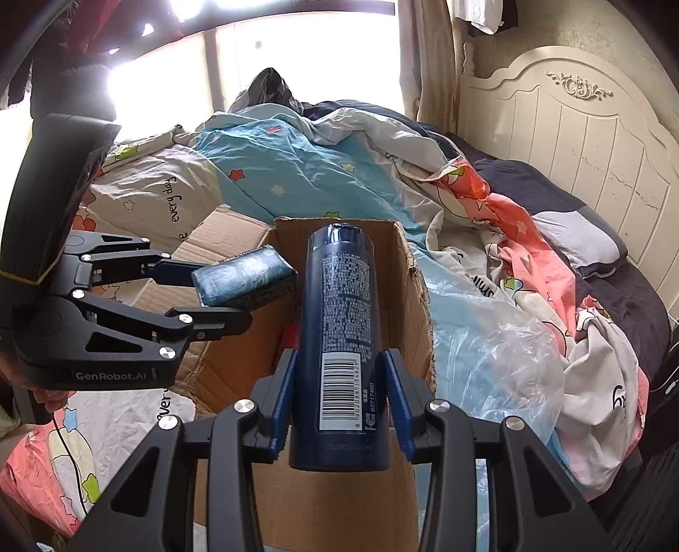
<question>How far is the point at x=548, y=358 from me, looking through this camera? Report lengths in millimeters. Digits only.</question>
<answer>222</answer>
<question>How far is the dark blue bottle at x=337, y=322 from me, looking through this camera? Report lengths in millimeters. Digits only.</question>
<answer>112</answer>
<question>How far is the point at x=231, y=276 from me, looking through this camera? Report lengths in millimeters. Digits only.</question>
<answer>154</answer>
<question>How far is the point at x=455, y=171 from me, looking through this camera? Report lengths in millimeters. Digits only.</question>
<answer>464</answer>
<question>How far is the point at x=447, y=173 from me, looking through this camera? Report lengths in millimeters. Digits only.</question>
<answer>463</answer>
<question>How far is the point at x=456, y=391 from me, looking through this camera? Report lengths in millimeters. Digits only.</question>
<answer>289</answer>
